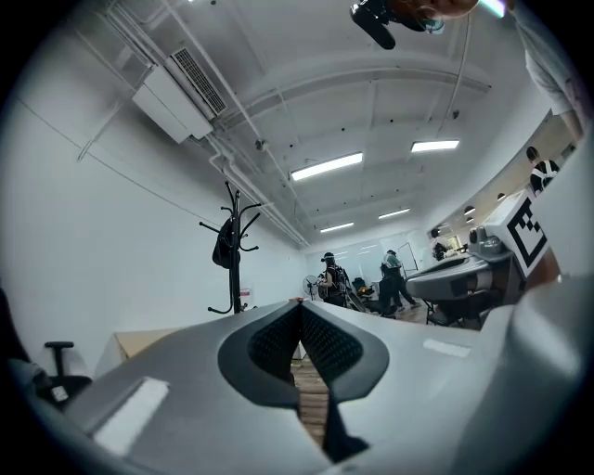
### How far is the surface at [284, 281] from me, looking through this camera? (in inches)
144.1 inches

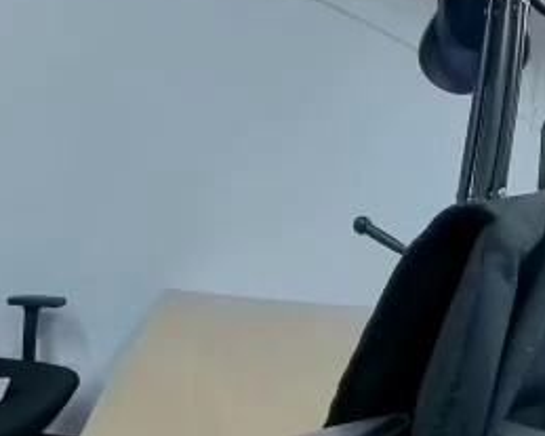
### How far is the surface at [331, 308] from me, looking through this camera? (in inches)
50.1 inches

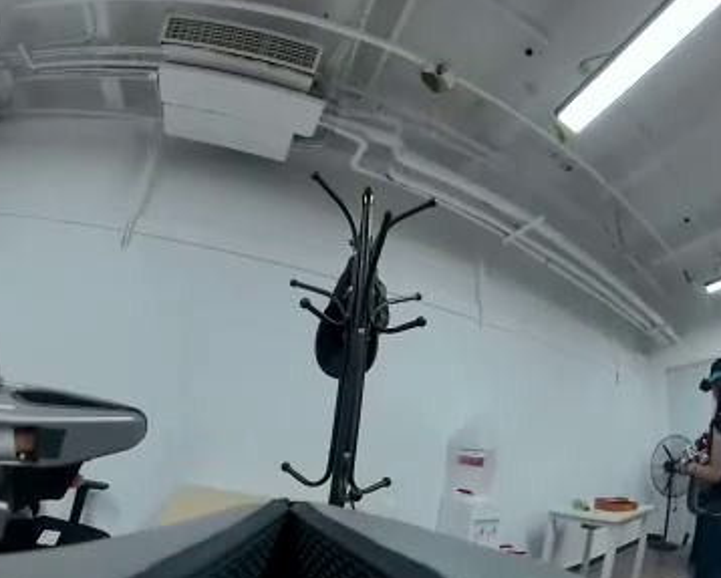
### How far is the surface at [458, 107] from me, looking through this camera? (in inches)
91.8 inches

